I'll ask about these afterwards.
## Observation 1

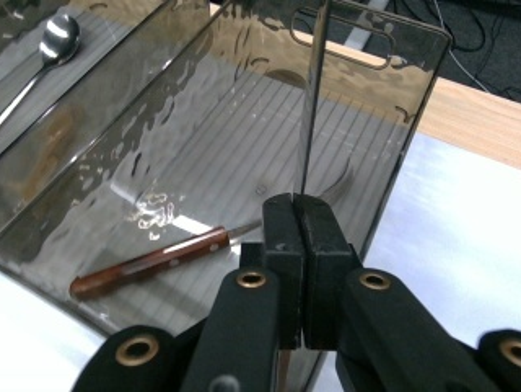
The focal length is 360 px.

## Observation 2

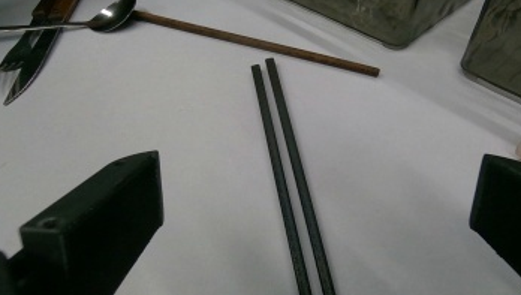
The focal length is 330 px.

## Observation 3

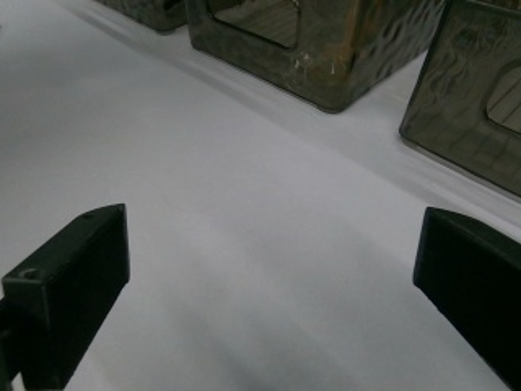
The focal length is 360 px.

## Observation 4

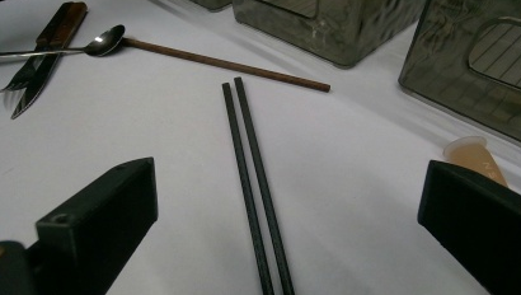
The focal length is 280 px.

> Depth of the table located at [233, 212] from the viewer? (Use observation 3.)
Around 178 millimetres.
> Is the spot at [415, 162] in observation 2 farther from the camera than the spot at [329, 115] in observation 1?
No.
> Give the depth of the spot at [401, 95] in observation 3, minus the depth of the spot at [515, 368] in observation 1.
189 millimetres.
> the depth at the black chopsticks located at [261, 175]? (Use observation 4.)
Around 165 millimetres.
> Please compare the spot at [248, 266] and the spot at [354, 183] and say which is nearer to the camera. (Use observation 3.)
The spot at [248, 266].
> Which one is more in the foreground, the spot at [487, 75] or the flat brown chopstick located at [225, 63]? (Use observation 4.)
The spot at [487, 75].
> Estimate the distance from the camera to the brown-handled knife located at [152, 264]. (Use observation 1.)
Around 225 millimetres.
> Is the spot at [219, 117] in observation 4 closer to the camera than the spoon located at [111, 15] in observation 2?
Yes.
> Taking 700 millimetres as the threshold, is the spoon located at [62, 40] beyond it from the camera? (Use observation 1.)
No.
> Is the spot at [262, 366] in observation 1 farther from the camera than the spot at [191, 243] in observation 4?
No.
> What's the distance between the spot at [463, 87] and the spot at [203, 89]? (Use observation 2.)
Around 163 millimetres.
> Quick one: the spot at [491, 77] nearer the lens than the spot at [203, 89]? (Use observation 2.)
Yes.
